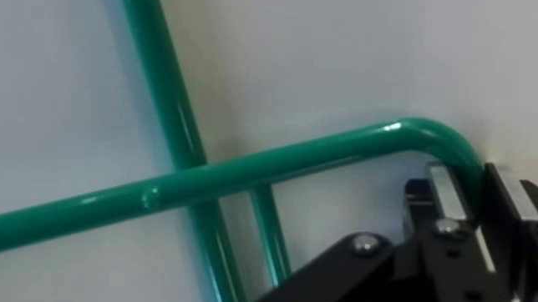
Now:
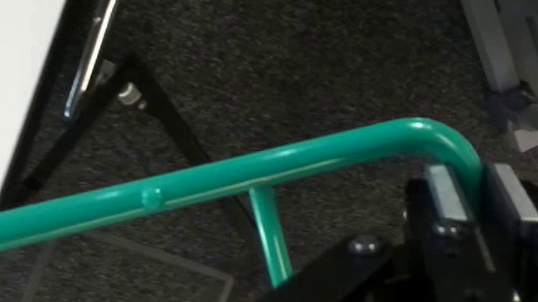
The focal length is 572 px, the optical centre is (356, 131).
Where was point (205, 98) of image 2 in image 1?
hidden
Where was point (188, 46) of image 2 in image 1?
hidden
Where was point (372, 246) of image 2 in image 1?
on the gripper
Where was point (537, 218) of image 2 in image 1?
on the gripper
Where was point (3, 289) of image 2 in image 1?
out of view
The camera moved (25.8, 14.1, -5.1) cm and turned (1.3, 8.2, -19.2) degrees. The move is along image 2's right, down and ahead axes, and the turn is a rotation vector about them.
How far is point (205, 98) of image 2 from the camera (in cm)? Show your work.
Match in image 1: hidden, so can't triangulate
Depth ≈ 101.1 cm
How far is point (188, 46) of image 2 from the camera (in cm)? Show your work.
Match in image 1: hidden, so can't triangulate
Depth ≈ 98.4 cm
